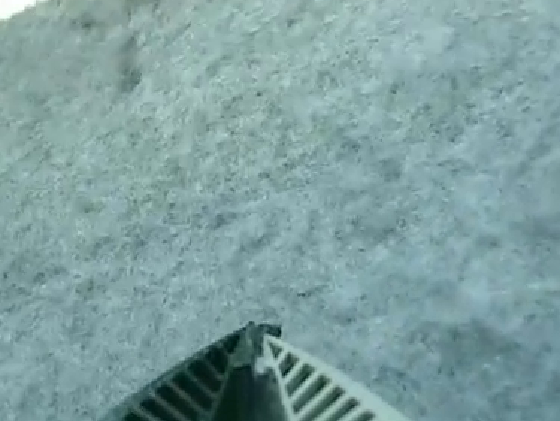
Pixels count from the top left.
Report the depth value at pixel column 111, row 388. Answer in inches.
Approximately 8.4 inches.
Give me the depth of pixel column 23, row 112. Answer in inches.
Approximately 11.2 inches.
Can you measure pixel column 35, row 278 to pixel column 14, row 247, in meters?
Approximately 0.018 meters.
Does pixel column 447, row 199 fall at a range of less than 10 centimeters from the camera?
No.
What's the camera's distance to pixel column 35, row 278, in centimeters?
Approximately 24.5 centimeters.
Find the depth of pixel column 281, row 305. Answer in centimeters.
Approximately 20.3 centimeters.
